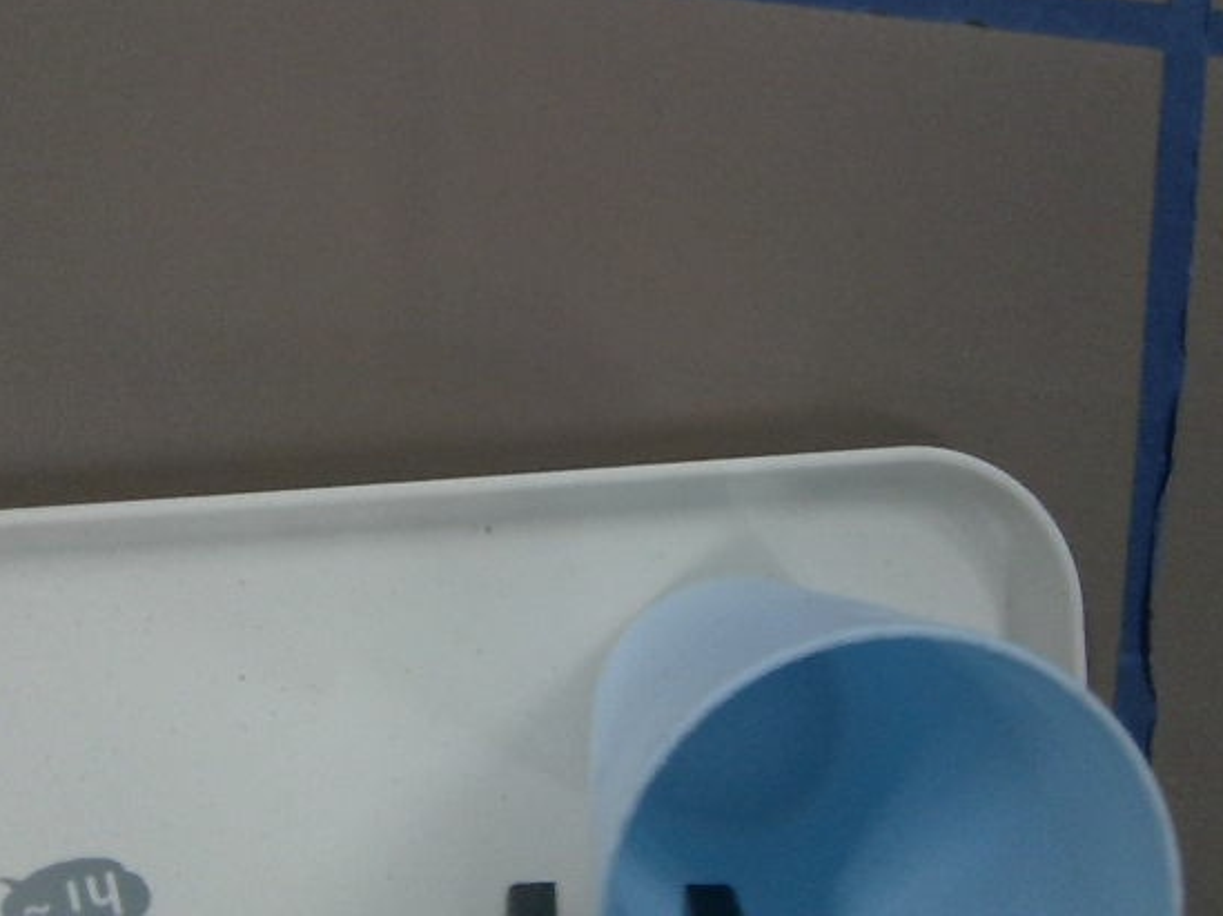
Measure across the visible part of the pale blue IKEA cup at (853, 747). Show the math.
True size ≈ 9.5 cm
Edge pixels: (593, 747), (1135, 747)
Size in pixels = 1135 - 593 = 542 px
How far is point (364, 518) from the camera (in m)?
0.21
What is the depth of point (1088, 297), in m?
0.22
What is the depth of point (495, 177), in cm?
21.0
